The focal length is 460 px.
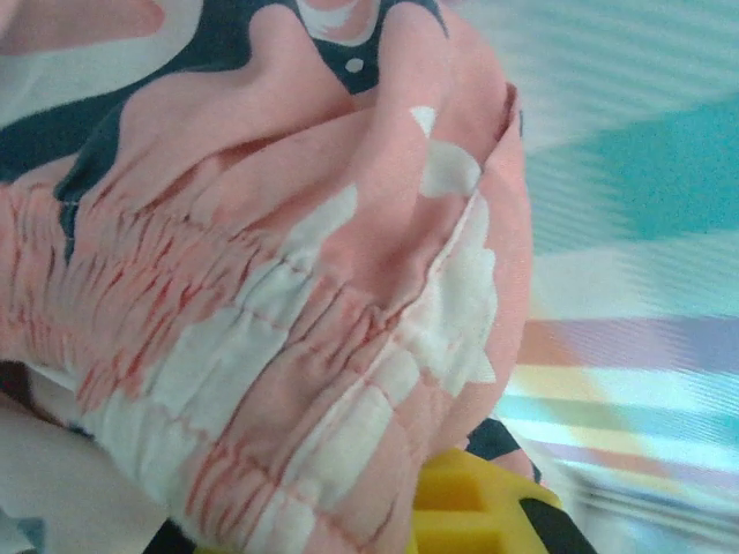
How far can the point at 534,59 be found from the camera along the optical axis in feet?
0.65

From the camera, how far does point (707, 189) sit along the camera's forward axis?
0.22 meters

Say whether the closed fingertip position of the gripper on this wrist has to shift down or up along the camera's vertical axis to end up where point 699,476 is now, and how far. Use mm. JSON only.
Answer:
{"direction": "down", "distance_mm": 216}

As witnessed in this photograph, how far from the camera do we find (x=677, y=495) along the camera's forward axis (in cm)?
67.4

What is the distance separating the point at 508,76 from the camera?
0.21 meters

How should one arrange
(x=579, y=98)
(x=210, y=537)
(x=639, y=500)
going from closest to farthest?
(x=210, y=537) → (x=579, y=98) → (x=639, y=500)

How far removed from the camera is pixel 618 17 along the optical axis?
0.17 metres

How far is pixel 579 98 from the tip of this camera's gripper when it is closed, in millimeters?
192

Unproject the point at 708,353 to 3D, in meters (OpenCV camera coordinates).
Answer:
(0.262, 0.057, 0.339)

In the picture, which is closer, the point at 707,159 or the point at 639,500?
the point at 707,159

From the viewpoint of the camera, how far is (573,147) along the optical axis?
0.23 meters

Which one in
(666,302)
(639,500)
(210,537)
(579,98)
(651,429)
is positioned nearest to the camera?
(210,537)

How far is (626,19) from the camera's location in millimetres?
173

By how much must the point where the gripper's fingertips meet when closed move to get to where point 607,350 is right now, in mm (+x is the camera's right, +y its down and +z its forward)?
(210, 27, 295)

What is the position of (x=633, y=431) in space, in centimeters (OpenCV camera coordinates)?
(31.4, 17.7, 52.1)

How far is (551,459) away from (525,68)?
27.90 inches

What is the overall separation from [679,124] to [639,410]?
0.37m

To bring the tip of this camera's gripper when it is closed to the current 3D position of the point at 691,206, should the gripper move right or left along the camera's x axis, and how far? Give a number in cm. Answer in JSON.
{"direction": "right", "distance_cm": 17.0}

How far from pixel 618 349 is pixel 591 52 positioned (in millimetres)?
275

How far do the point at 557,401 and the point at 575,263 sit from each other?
0.28 meters

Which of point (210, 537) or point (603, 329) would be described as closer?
point (210, 537)

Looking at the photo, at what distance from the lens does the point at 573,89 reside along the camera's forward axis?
0.670 feet

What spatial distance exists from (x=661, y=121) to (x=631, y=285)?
13.6cm

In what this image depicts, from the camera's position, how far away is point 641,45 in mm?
179

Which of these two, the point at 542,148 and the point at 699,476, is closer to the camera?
the point at 542,148

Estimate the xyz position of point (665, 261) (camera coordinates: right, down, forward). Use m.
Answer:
(0.185, -0.010, 0.274)

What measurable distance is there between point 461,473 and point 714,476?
2.203ft
